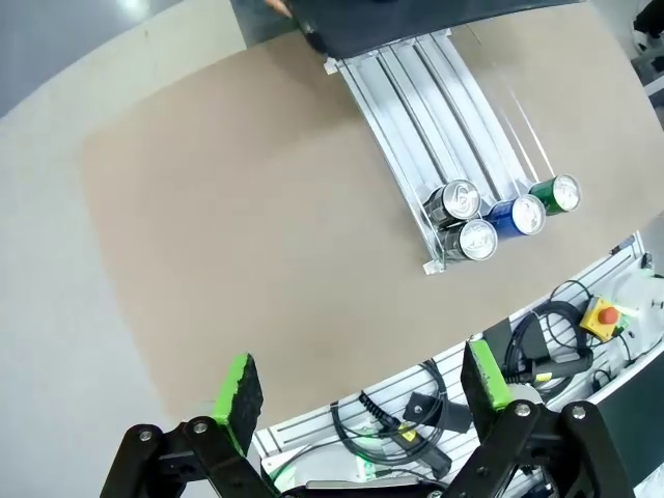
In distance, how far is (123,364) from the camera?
791 millimetres

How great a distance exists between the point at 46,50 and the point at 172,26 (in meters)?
0.496

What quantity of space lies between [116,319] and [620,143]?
1184mm

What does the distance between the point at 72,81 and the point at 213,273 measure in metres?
0.787

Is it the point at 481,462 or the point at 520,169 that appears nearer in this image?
the point at 481,462

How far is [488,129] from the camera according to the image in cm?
57.5

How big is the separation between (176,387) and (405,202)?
1.554 feet

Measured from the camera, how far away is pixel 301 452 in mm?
685

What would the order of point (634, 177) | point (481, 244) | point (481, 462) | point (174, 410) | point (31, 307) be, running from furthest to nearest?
point (31, 307), point (634, 177), point (174, 410), point (481, 244), point (481, 462)

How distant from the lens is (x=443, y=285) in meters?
0.574

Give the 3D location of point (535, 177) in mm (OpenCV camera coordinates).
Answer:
(357, -132, 583)

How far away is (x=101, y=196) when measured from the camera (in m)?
0.559

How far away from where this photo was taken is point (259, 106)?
1.870ft

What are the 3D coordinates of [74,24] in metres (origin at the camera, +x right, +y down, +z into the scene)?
(-0.822, -0.732, 0.830)

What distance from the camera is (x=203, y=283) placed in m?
0.561

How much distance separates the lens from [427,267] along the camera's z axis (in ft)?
1.861

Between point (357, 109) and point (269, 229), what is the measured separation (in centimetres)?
23.8

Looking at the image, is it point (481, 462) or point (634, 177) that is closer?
point (481, 462)

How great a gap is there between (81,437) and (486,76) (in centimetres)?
127.8

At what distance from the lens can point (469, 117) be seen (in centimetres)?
57.4

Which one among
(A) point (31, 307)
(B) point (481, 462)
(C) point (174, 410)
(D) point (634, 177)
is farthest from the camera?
(A) point (31, 307)

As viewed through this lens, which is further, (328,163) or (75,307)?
(75,307)

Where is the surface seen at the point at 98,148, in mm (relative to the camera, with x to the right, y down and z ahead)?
(-415, -186, 561)
